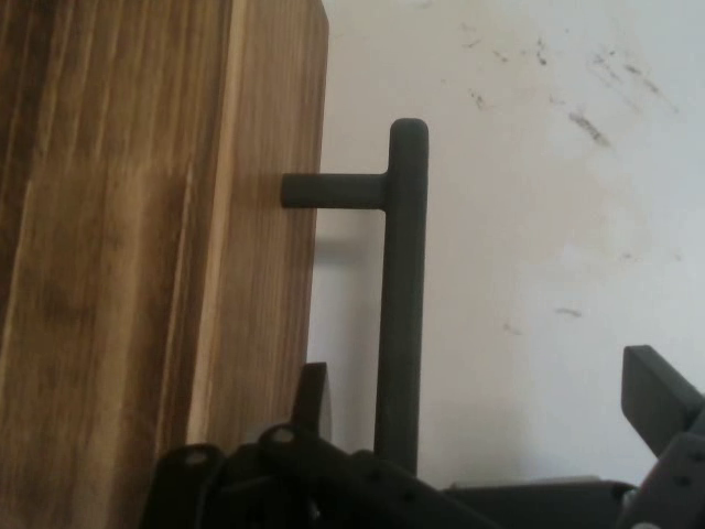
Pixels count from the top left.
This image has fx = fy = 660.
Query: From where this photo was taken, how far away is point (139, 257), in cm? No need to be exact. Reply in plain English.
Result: In this image, the depth of point (139, 257) is roughly 18 cm.
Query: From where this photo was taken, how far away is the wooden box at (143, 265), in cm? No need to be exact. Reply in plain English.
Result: In this image, the depth of the wooden box at (143, 265) is roughly 18 cm.
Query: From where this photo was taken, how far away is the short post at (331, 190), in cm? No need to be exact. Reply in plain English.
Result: In this image, the depth of the short post at (331, 190) is roughly 25 cm.
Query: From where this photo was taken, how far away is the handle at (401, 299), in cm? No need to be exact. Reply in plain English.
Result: In this image, the depth of the handle at (401, 299) is roughly 24 cm.
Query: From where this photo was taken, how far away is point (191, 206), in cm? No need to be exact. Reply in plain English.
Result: In this image, the depth of point (191, 206) is roughly 19 cm.
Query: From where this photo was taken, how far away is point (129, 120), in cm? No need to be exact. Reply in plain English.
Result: In this image, the depth of point (129, 120) is roughly 19 cm.
